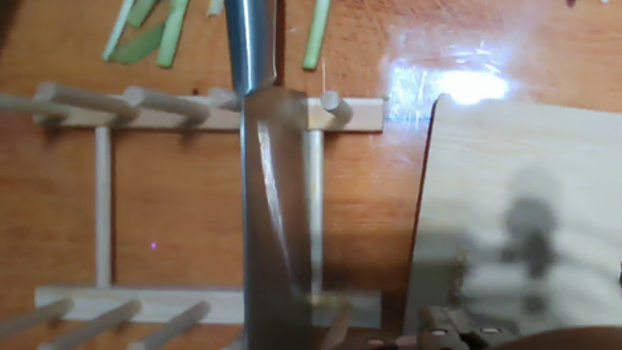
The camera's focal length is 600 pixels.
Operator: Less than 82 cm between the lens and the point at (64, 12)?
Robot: yes
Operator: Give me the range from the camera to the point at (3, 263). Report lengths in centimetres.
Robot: 40.0 cm
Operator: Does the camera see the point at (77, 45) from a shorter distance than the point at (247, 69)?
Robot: no
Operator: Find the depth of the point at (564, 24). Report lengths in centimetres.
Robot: 34.6 cm
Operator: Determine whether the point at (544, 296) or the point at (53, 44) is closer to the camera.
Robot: the point at (544, 296)
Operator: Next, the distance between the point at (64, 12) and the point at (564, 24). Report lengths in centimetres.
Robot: 30.7 cm
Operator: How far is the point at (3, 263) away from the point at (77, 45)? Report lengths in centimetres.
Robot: 14.9 cm
